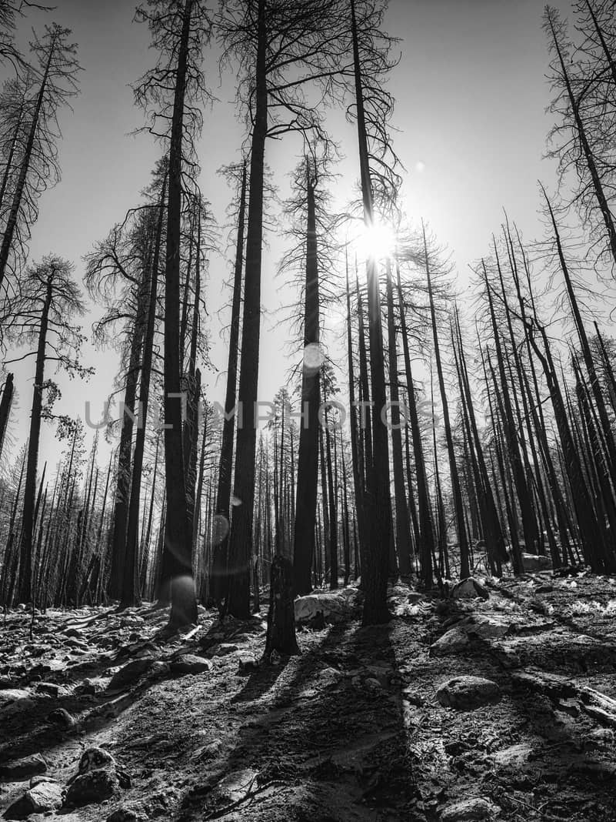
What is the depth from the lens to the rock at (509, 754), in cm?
272.3
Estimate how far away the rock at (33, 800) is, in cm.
275.0
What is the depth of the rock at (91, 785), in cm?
285.4
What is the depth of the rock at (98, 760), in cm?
317.4
